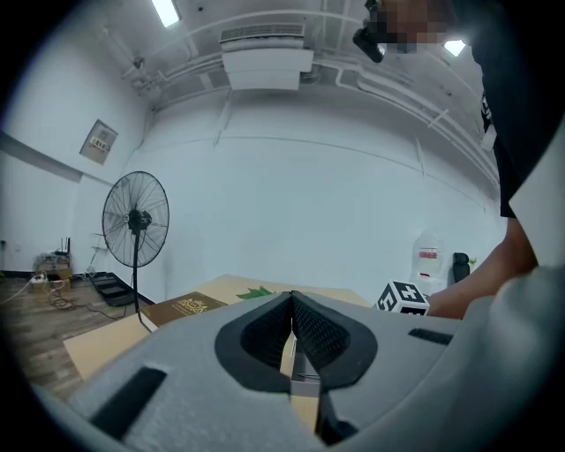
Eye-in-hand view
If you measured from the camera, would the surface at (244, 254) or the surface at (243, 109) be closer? The surface at (244, 254).
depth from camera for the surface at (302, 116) 130.3 cm.
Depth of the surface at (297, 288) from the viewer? 90.9 cm.
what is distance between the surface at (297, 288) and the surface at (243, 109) 206.2 cm.
